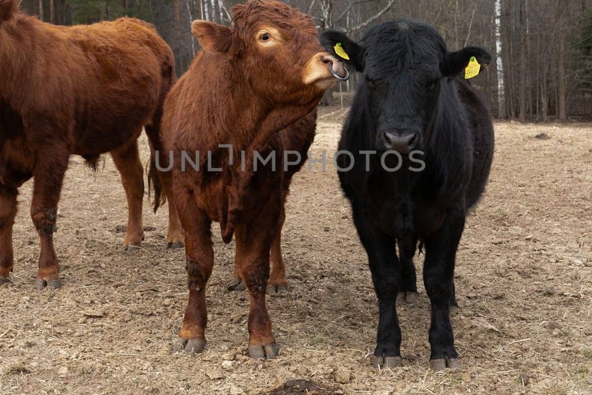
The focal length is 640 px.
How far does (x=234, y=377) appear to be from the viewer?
3478 mm

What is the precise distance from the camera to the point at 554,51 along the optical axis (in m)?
23.5

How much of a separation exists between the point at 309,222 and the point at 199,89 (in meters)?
3.47

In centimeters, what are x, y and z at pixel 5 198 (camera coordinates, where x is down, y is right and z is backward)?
(0, -222, -487)

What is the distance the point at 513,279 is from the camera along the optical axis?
5269 mm

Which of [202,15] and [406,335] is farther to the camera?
[202,15]

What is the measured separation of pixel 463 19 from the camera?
22.3m

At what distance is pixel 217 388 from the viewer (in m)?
3.35

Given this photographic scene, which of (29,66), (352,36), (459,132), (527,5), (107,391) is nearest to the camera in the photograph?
(107,391)

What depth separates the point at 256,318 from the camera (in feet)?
12.4

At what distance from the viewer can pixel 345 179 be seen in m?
4.13

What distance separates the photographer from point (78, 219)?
699cm

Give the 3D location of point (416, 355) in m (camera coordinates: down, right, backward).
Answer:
(0.93, 0.71, -3.84)

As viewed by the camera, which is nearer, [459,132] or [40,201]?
[459,132]

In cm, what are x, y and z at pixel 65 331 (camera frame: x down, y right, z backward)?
(82, -143, -399)

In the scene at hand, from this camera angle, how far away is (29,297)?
4.54m

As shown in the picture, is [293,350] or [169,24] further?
[169,24]

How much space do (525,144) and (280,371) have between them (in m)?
9.85

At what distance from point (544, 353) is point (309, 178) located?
6.24 metres

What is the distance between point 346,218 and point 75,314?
3.72 m

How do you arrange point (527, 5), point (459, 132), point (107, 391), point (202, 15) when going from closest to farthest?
point (107, 391), point (459, 132), point (202, 15), point (527, 5)

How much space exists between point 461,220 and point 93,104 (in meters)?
3.25

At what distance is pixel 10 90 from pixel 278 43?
2.25 meters
